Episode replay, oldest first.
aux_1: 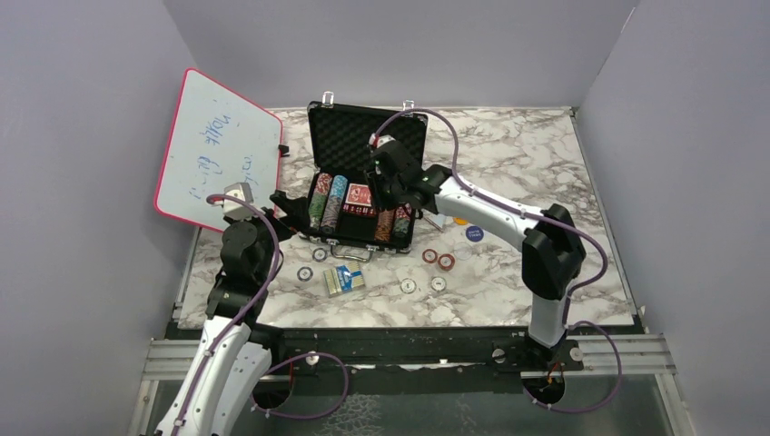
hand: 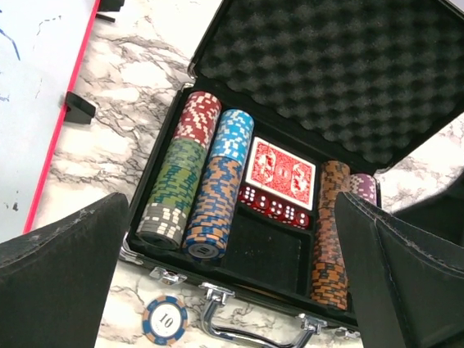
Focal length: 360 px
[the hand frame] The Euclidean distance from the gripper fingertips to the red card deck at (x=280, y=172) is 27.7cm.
